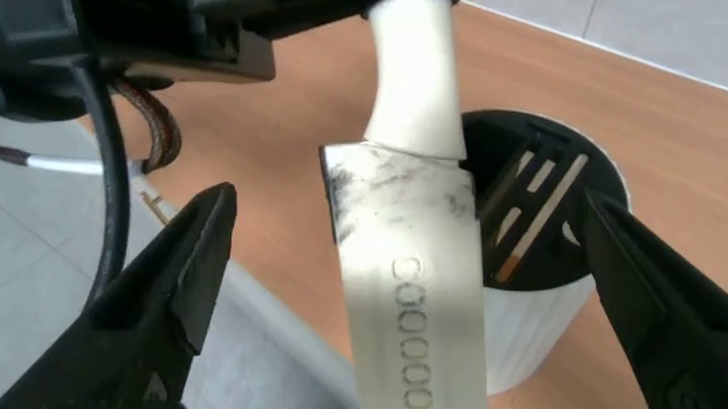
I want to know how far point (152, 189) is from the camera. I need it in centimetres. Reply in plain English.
From the lens, point (152, 189) is about 59 centimetres away.

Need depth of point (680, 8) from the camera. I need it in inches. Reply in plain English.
The z-distance from the camera to point (680, 8) is 21 inches.

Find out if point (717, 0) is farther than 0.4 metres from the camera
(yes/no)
Yes

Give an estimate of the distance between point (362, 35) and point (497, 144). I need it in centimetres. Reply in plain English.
Between point (362, 35) and point (497, 144), the distance is 57 centimetres.

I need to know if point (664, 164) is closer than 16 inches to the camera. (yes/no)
No

